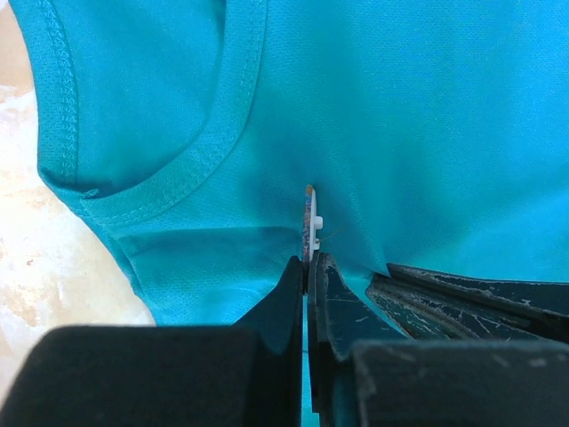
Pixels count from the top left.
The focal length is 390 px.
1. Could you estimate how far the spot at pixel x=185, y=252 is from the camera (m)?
around 0.170 meters
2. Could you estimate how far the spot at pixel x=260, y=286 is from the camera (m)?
around 0.178 meters
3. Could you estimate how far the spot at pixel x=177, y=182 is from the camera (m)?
around 0.159 meters
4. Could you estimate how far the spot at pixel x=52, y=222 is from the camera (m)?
around 0.159 meters
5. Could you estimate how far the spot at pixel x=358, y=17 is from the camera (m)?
around 0.152 meters
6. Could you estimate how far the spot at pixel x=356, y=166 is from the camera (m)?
around 0.167 meters
